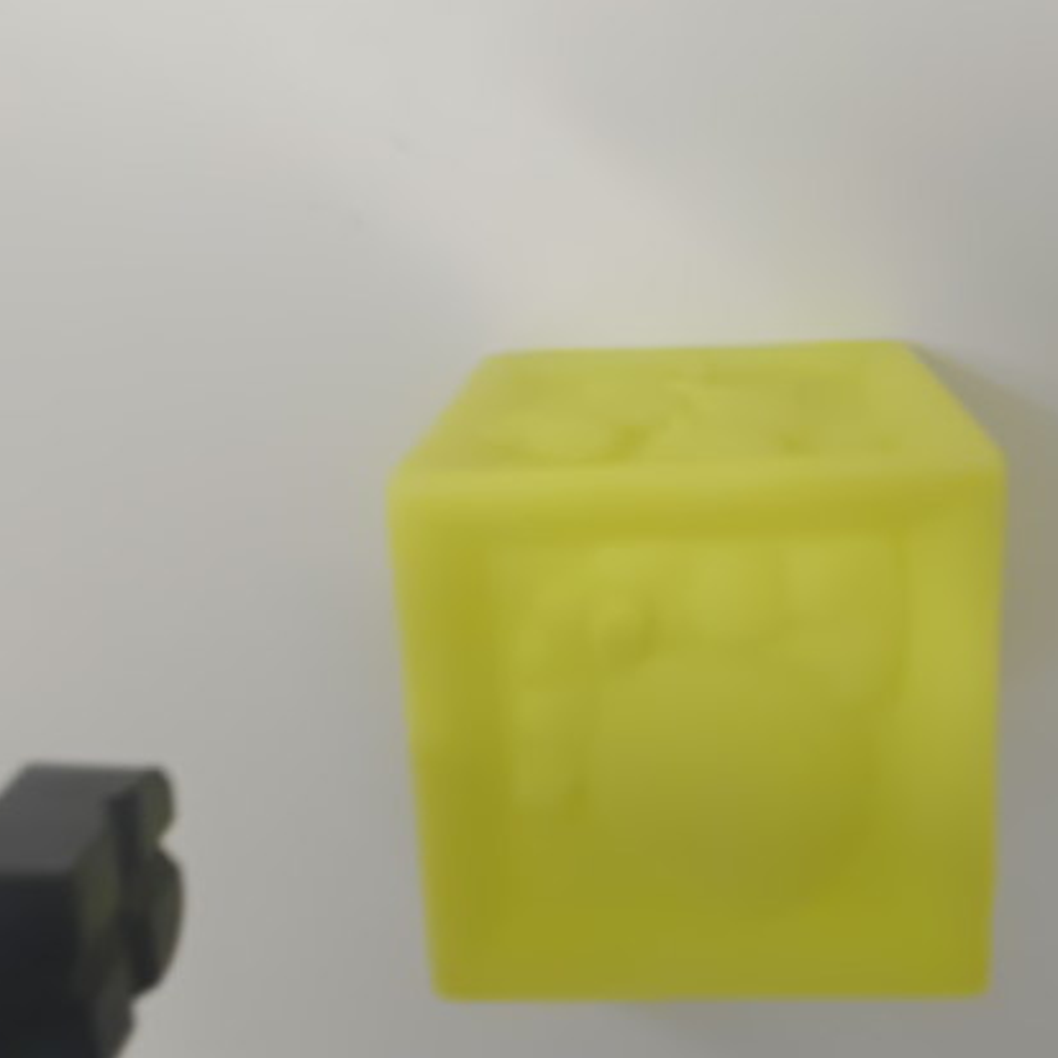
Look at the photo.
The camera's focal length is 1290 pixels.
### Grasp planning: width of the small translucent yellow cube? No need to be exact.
I'd say 5 cm.

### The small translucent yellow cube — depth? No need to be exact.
Maybe 12 cm.

